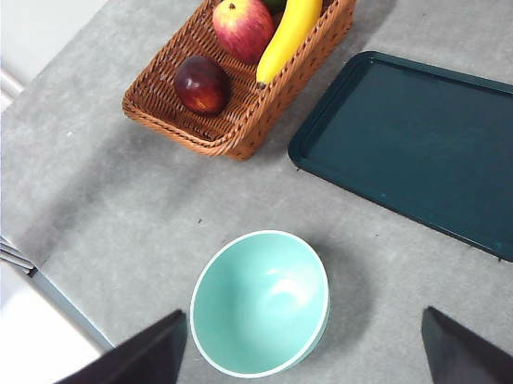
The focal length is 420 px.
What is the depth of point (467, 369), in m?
0.094
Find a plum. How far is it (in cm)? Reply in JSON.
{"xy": [200, 85], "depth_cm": 47.8}
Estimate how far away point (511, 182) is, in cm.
36.4
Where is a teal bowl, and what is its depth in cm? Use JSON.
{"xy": [261, 303], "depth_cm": 38.6}
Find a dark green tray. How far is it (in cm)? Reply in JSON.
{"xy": [445, 149], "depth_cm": 39.8}
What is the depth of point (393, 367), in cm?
33.1
